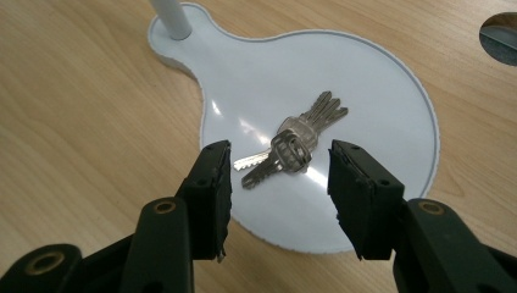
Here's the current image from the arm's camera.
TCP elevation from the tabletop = 8.8 cm.
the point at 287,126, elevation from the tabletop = 1.9 cm.
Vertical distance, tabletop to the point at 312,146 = 1.7 cm.
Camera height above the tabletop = 19.8 cm.
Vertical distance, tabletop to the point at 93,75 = 0.0 cm.
